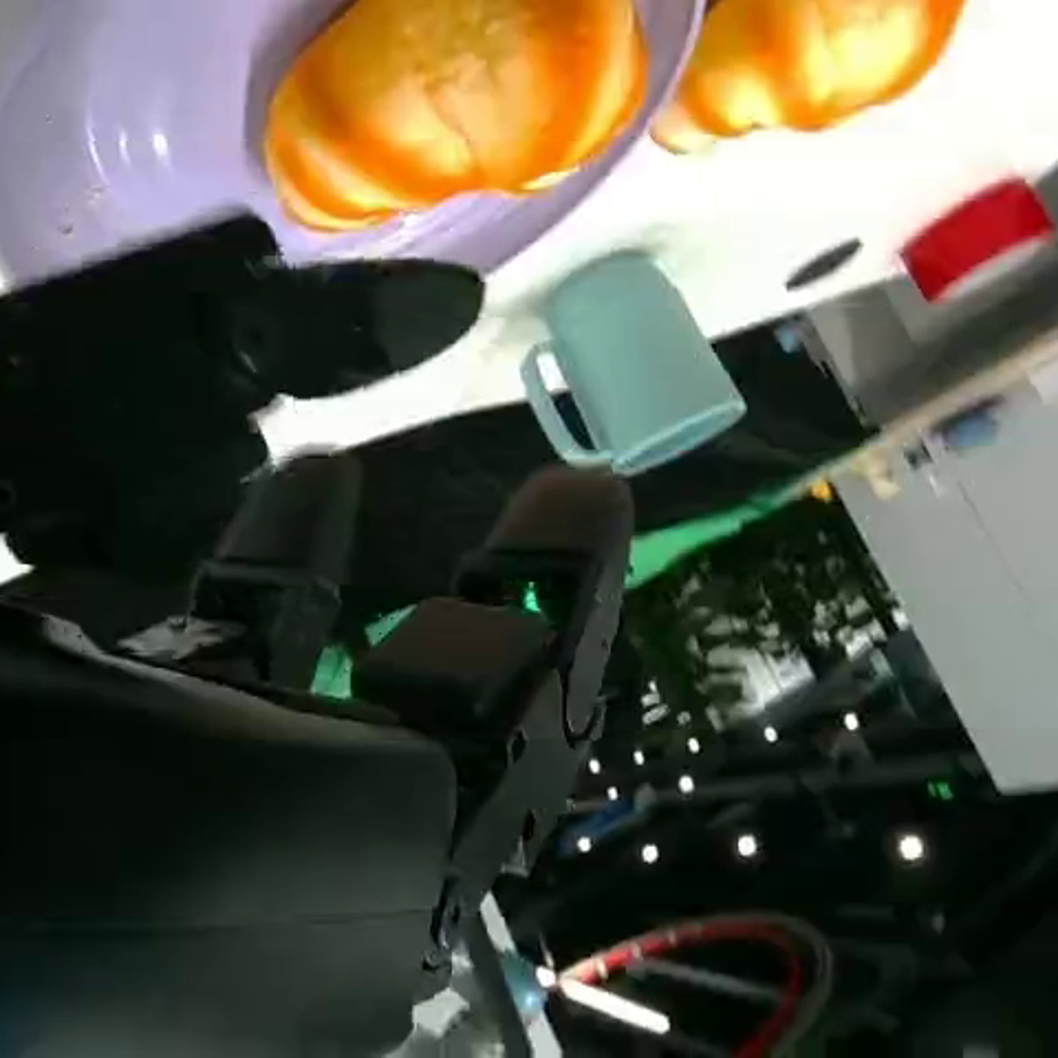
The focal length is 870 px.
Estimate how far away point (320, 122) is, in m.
0.206
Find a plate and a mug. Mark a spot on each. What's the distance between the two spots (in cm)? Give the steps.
Plate: at (124, 137), depth ≈ 21.1 cm
Mug: at (653, 391), depth ≈ 41.7 cm
Gap across the image ≈ 17.6 cm
Depth gap = 41.7 - 21.1 = 20.6 cm
Straight-line distance = sqrt(gap across the image^2 + depth gap^2) = sqrt(17.6^2 + 20.6^2) = 27.1 cm
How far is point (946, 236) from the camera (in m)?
0.631
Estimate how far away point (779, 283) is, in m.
0.610
